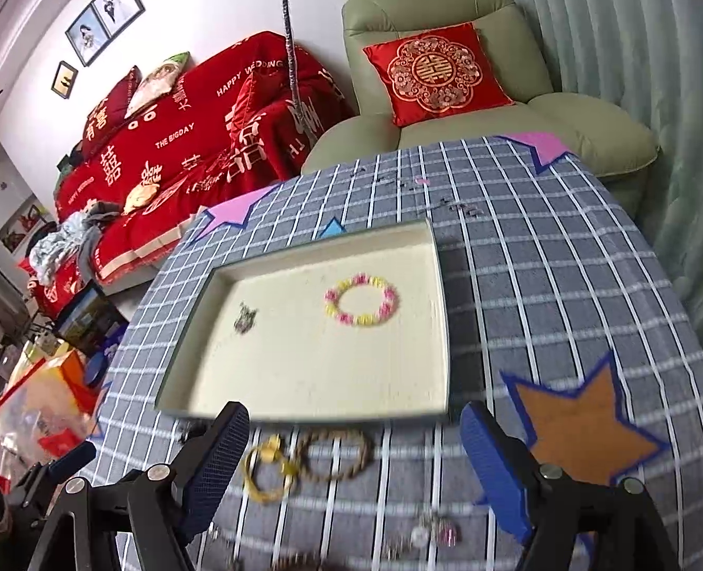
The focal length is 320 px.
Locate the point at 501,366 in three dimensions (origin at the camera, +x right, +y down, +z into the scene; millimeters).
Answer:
(119, 62, 230)

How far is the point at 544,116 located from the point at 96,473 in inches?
49.46

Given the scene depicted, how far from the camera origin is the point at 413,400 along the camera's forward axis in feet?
0.771

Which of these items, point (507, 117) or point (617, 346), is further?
point (507, 117)

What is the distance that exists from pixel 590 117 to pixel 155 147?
6.762 ft

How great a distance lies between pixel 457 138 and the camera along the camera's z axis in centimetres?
76.8

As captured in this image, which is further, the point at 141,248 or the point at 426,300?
the point at 141,248

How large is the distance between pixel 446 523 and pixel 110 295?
7.355 ft

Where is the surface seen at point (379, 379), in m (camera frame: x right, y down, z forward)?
(0.023, 0.077, 0.257)

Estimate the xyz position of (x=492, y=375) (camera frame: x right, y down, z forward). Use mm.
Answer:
(110, 68, 228)

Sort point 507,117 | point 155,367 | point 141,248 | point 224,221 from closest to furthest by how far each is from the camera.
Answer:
1. point 155,367
2. point 224,221
3. point 507,117
4. point 141,248

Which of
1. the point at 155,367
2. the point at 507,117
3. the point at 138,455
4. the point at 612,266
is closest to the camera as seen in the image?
the point at 612,266

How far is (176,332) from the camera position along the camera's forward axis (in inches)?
16.04

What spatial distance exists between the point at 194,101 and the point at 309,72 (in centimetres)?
63.8

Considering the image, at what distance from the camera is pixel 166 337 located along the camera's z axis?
0.407 m

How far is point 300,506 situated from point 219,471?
16.3 cm

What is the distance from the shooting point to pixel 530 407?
0.653 ft

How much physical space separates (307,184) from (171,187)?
123.7cm

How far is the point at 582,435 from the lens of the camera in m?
0.168

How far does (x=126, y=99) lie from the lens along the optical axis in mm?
1392

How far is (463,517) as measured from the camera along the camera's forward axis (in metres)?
0.163

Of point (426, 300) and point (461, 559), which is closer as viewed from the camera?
point (461, 559)

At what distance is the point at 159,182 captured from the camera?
5.306 feet
